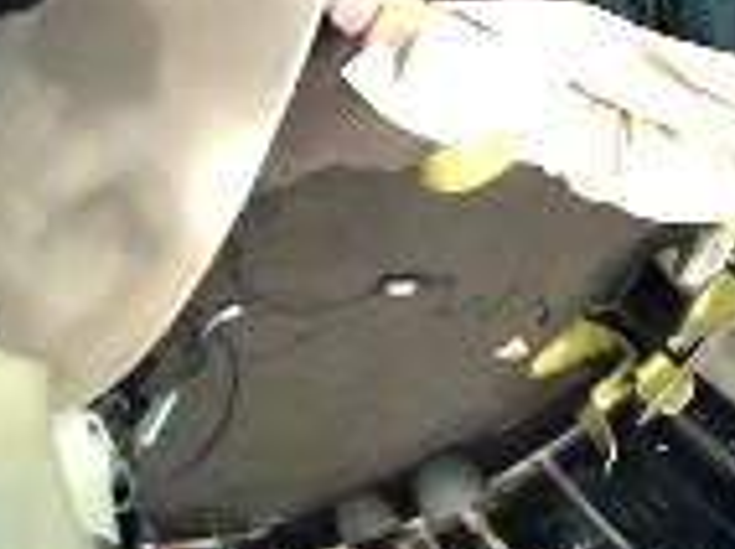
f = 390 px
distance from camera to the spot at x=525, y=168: 130.9 centimeters.
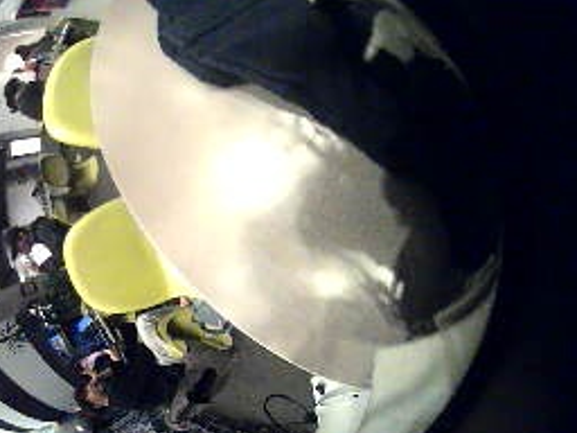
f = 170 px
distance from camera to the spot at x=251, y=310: 11.4 centimeters.
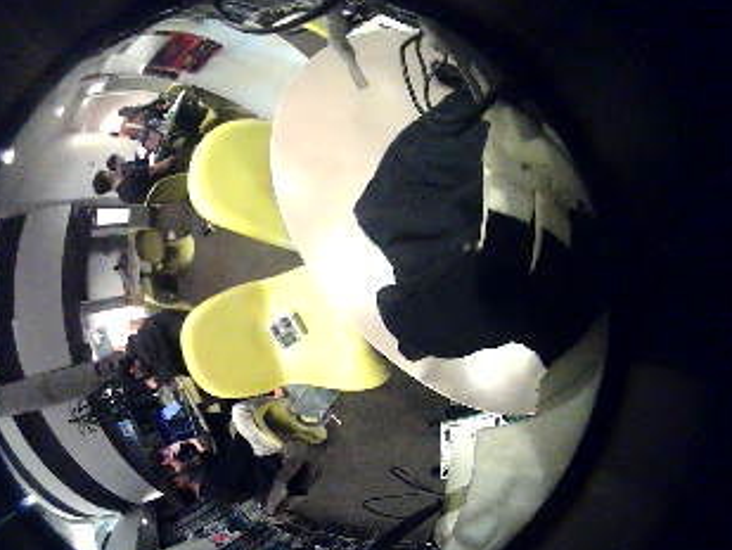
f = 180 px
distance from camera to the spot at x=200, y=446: 54.2 centimeters.
